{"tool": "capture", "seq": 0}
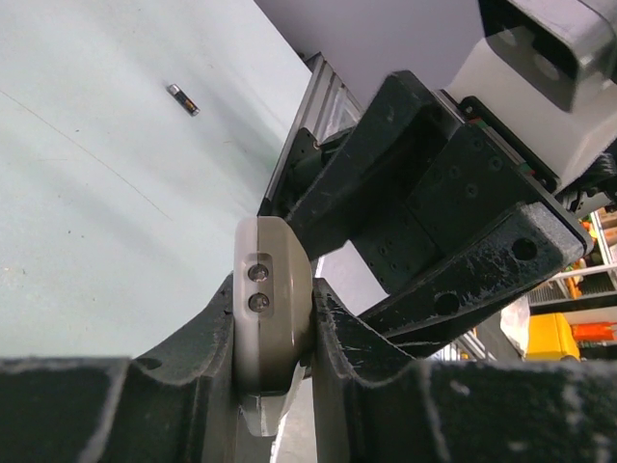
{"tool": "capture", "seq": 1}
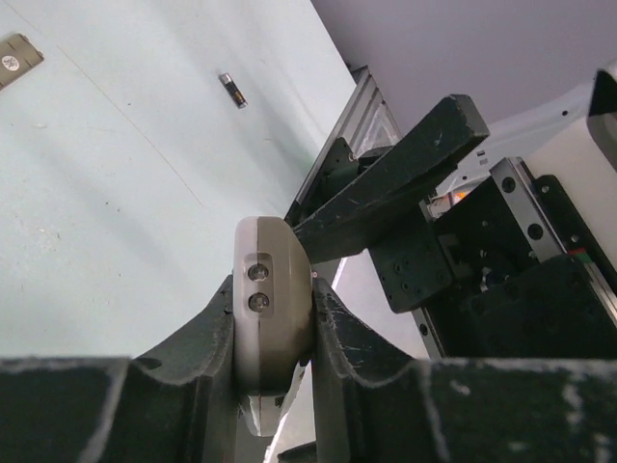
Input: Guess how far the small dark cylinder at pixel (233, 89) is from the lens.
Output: 18.7 in
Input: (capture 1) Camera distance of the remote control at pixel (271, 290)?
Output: 4.1 in
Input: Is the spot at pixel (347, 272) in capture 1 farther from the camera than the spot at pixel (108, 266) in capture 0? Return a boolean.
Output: True
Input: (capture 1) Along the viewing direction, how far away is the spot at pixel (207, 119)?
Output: 17.6 in
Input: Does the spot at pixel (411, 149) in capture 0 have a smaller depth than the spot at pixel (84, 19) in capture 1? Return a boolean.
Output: True
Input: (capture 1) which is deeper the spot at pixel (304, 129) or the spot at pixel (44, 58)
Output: The spot at pixel (304, 129)
